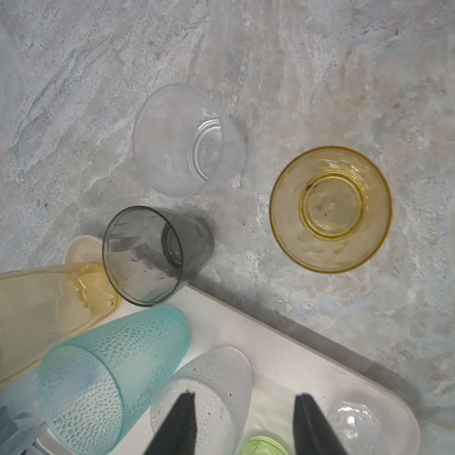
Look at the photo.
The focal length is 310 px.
How much reach is still needed along the approach axis to get level with the tray located at (286, 341)?
=> In the gripper's forward direction, the gap from the tips to the tray located at (286, 341) measures 0.150 metres.
Sideways, where's the tray located at (286, 341) compared to the fingertips?
=> Compared with the fingertips, the tray located at (286, 341) sits off to the side by 0.031 metres right.
